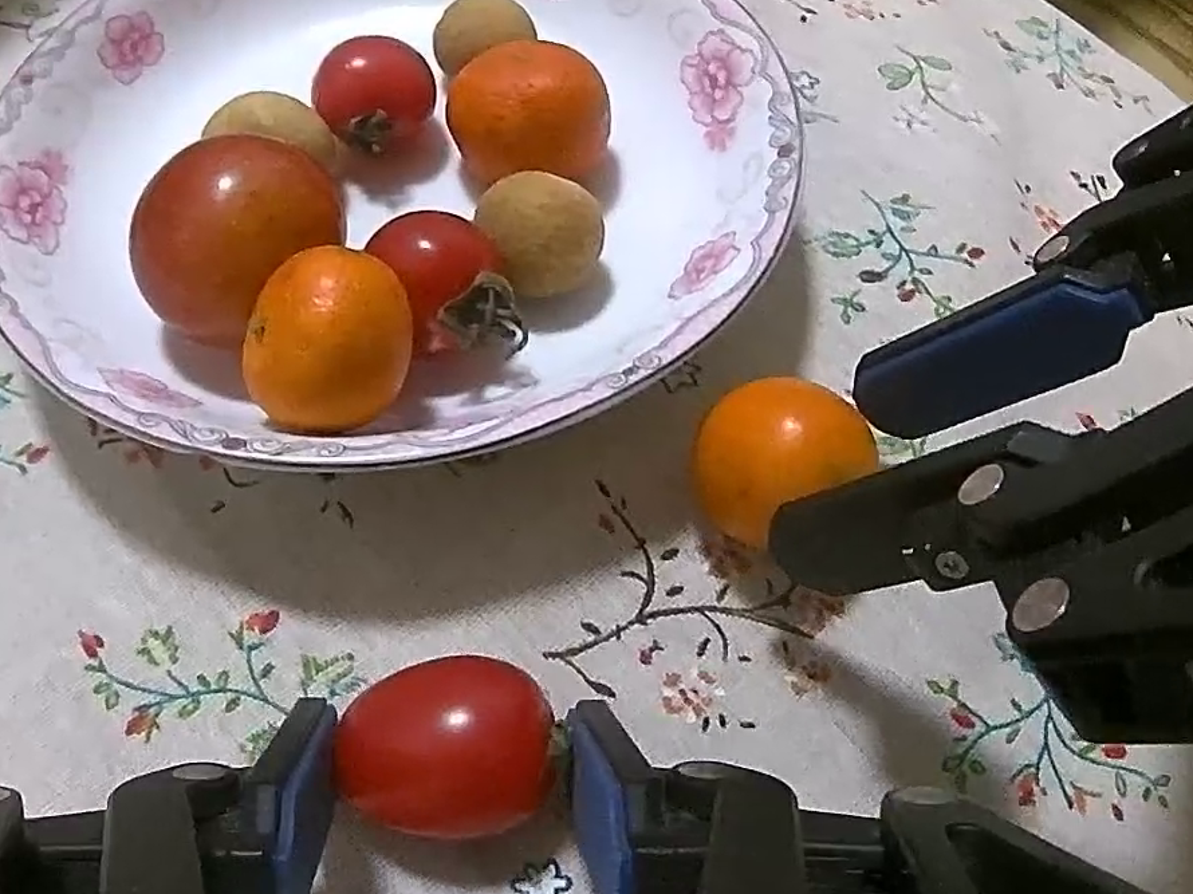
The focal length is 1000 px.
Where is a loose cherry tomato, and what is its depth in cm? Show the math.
Location: (449, 764)
Endpoints: (446, 657), (446, 841)
Span in pixels = 841 - 657 = 184 px
Real span ≈ 2.8 cm
Depth = focal length · real span / span in pixels = 1000 · 2.8 / 184 = 15.2 cm
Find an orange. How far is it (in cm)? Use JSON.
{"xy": [778, 456], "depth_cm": 16.3}
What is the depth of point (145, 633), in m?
0.181
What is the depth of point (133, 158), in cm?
22.5
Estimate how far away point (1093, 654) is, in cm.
8.5
